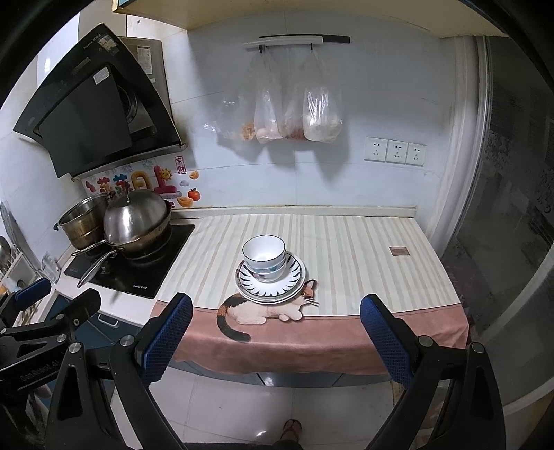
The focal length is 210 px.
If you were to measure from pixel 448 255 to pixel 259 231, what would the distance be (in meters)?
0.796

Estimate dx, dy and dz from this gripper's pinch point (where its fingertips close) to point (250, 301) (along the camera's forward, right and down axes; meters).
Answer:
(0.448, -0.069, 0.148)

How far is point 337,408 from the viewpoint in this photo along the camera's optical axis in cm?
82.9

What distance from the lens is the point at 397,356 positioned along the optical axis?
69 mm

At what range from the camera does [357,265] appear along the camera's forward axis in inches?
25.53

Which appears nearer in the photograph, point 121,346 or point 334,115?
point 121,346

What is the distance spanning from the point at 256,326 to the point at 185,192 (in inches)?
26.06

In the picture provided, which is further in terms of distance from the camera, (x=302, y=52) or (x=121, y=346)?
(x=302, y=52)

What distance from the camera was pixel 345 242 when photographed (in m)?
0.738

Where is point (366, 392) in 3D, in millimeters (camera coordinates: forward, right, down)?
(873, 506, 877)

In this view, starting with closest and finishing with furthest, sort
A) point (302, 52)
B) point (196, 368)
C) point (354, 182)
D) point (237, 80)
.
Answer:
point (302, 52), point (237, 80), point (354, 182), point (196, 368)

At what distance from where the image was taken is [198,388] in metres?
0.957

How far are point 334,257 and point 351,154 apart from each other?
376 millimetres

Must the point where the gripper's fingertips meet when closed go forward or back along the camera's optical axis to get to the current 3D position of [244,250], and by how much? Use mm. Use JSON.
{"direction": "forward", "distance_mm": 431}

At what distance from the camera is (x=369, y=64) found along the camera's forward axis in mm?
483

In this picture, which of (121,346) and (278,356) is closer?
(121,346)

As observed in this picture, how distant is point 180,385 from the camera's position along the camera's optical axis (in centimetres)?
96.3

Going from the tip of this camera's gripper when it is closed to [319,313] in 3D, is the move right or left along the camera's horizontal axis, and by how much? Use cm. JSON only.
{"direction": "right", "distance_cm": 11.6}

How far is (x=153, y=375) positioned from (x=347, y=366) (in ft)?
1.958

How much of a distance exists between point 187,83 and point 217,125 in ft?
0.739

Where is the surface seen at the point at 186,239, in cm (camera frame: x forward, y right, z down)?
(82.6, -36.4, 1.7)

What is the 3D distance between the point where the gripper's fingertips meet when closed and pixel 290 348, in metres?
0.413

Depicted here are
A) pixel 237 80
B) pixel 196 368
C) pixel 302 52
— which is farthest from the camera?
pixel 196 368

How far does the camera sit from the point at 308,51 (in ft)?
1.575

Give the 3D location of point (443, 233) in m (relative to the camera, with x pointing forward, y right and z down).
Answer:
(0.683, 0.689, -0.006)

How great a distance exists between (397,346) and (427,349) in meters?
0.014

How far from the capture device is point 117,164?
0.716m
